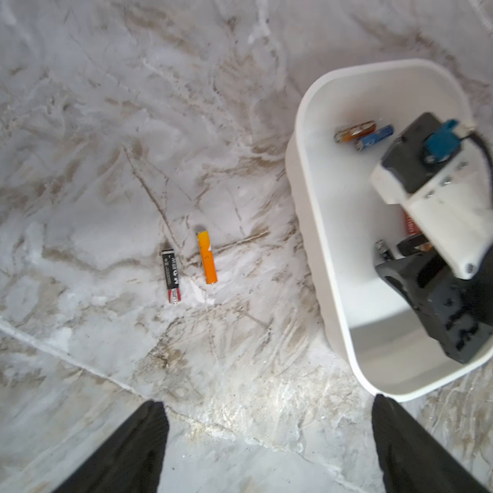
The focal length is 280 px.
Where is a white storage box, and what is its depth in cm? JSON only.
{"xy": [377, 334], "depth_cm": 28.5}
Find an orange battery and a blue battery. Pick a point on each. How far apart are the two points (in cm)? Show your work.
Orange battery: pixel (204, 242), depth ~ 23.5 cm
Blue battery: pixel (374, 137), depth ~ 27.7 cm
Gap in the image plane ~ 18.9 cm
Depth gap = 27.7 - 23.5 = 4.2 cm
Total distance = sqrt(gap in the image plane**2 + depth gap**2) = sqrt(18.9**2 + 4.2**2) = 19.4 cm
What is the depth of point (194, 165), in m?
0.243
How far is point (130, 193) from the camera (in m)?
0.229
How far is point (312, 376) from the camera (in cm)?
26.8
